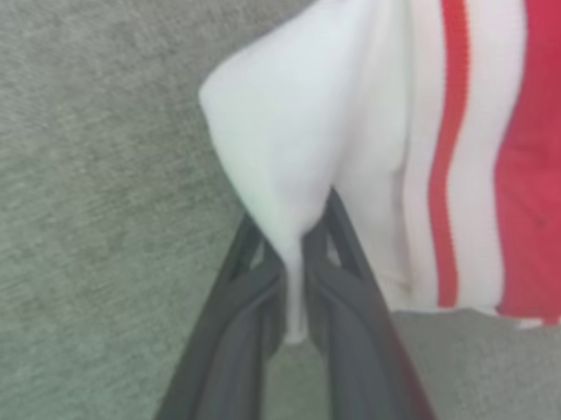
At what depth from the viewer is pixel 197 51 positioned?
0.09 metres

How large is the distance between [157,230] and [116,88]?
0.03 metres

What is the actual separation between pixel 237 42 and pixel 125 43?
20mm

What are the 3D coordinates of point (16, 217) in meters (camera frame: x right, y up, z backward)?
(-0.048, -0.001, -0.096)

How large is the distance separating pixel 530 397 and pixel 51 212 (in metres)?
0.12

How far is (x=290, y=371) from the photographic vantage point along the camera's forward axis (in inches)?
4.40

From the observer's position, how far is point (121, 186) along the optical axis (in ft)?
0.32

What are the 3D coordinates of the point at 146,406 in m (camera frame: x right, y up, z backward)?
(-0.027, -0.039, -0.107)

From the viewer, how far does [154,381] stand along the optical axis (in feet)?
0.35

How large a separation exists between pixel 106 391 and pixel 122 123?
5.3cm

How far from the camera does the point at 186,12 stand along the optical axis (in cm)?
9.2

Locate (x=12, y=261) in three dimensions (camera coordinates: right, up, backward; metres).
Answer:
(-0.049, -0.009, -0.097)

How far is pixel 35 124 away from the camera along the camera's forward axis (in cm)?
9.3

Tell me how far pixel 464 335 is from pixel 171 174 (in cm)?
7.7

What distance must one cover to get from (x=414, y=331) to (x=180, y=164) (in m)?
0.07

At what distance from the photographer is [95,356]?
10.3 cm

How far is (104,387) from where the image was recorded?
0.344 ft

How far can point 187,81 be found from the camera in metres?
0.10
